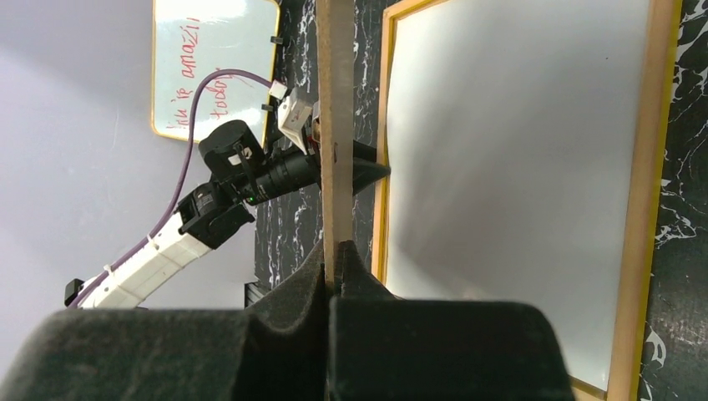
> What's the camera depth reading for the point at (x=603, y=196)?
Looks like 31.6 centimetres.
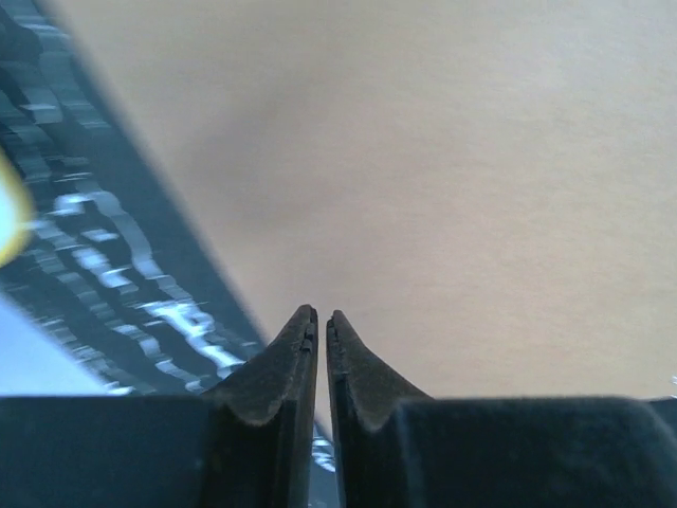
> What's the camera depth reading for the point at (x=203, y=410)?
Looks like 3.2 centimetres.
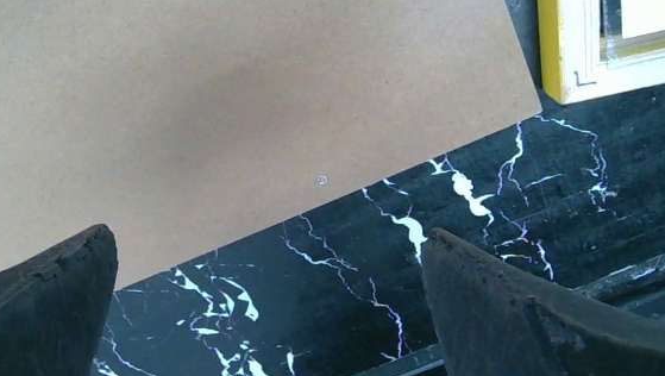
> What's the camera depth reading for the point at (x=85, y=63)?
Looks like 22.0 centimetres.
